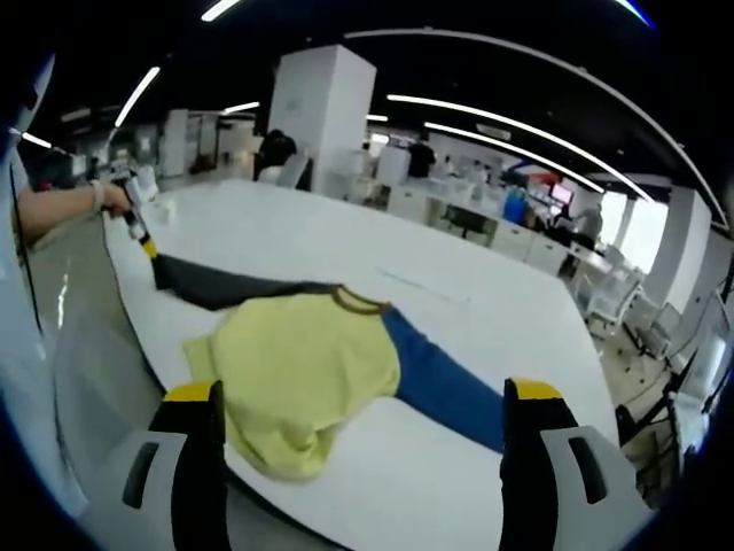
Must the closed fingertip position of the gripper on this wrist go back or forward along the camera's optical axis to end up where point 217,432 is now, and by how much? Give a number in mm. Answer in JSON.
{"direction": "back", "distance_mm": 63}

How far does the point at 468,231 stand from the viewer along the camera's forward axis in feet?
10.055

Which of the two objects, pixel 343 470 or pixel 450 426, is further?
pixel 450 426

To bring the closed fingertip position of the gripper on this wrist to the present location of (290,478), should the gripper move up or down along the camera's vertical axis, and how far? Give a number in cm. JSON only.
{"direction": "down", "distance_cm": 17.0}

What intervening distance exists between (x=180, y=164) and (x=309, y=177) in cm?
438.8

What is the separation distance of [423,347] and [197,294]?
0.467m

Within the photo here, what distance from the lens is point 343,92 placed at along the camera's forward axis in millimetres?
2508

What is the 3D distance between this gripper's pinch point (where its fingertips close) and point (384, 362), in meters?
0.266

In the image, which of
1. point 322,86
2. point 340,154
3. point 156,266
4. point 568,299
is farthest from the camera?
point 340,154

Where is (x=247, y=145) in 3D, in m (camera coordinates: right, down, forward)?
(-2.943, -3.353, 5.075)

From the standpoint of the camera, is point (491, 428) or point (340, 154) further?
point (340, 154)

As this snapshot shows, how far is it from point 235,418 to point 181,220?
0.915m

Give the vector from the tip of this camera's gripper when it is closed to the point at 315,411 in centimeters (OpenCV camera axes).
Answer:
(-6.8, 11.1, 13.6)

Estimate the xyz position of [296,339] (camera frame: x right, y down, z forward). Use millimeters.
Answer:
(-112, 107, 395)

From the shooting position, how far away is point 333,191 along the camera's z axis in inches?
124.47

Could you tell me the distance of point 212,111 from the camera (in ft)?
14.028

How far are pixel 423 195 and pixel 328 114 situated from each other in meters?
1.569

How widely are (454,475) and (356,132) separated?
3.681 metres

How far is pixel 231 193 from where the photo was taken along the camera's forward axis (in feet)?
4.171

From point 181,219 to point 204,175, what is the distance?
5660mm

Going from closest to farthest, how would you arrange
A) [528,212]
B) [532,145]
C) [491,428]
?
[491,428] < [528,212] < [532,145]

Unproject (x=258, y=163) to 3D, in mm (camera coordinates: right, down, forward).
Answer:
(-1643, -1787, 3318)

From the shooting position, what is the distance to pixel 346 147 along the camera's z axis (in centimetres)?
304.2

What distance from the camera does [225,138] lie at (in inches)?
193.28

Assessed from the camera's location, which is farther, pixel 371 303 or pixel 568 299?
pixel 568 299

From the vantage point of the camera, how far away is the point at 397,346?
1.377ft

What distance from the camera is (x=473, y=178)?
513.0cm
